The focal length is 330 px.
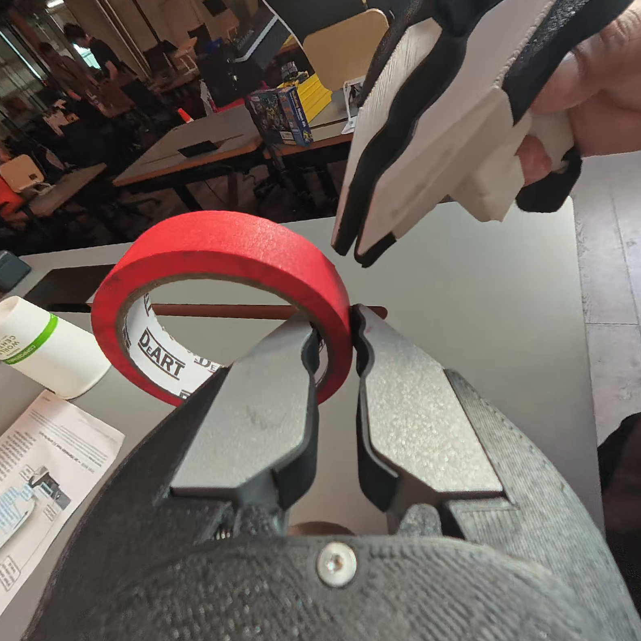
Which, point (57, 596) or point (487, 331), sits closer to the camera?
point (57, 596)

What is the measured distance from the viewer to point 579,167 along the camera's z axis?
176mm

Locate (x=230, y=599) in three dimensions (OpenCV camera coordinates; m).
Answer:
(-0.013, 0.040, 0.045)

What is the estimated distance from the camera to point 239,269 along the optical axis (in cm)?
9.9

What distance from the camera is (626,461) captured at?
1.007 feet

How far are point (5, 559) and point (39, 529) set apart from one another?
0.112 ft

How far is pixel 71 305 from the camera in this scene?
0.613 m

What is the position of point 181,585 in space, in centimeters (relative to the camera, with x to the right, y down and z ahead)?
(-2.0, 3.9, 4.7)

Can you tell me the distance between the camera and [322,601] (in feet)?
0.144

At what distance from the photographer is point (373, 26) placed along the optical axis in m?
1.216

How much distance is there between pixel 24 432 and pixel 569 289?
0.602 metres

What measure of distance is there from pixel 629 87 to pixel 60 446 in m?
0.528

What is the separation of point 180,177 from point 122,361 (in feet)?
7.505

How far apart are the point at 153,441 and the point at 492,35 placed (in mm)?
152

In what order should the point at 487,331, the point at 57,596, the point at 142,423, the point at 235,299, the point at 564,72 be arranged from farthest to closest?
1. the point at 235,299
2. the point at 142,423
3. the point at 487,331
4. the point at 564,72
5. the point at 57,596

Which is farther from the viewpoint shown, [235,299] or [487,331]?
[235,299]

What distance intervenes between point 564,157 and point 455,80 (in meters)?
0.105

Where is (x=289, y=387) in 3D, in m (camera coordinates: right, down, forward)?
(-0.008, 0.018, 0.088)

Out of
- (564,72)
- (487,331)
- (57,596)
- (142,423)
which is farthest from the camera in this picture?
(142,423)

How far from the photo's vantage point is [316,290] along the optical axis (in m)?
0.105

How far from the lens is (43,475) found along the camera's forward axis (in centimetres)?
35.1

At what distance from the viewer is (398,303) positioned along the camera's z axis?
0.311 meters
